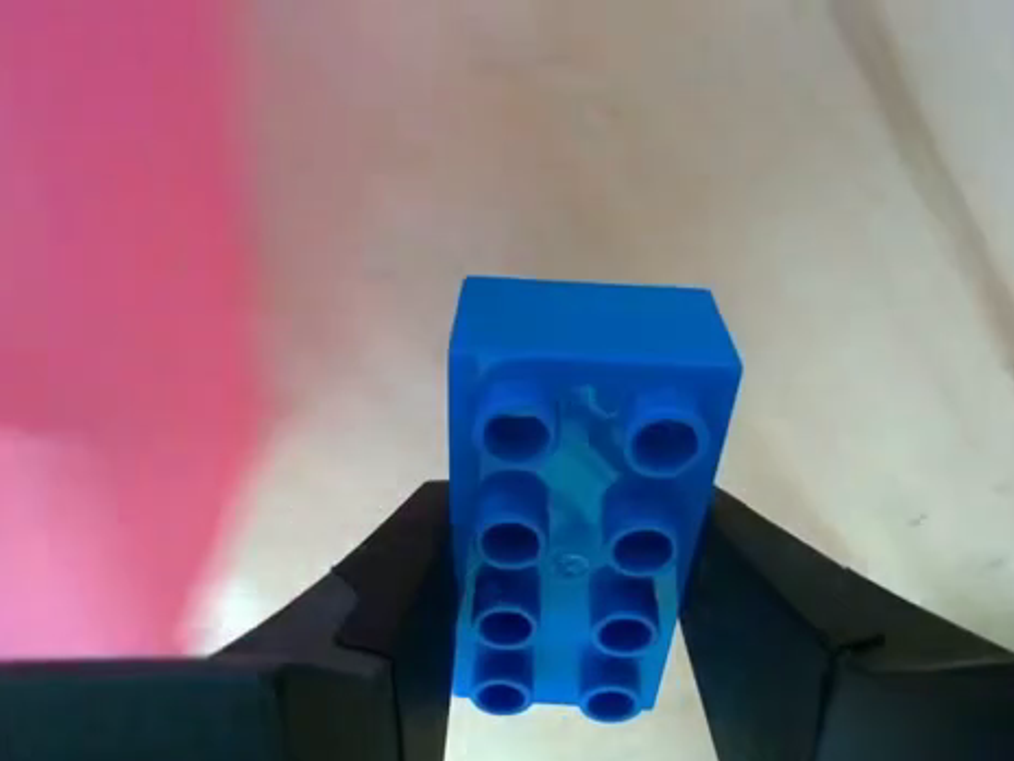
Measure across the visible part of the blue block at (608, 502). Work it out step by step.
Actual size ≈ 3.0 cm
Endpoints: (453, 494), (705, 507)
Apparent size = √((705 - 453)² + (507 - 494)²) = 252 px
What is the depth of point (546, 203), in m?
0.128
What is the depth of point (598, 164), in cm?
12.3
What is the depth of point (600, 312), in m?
0.082
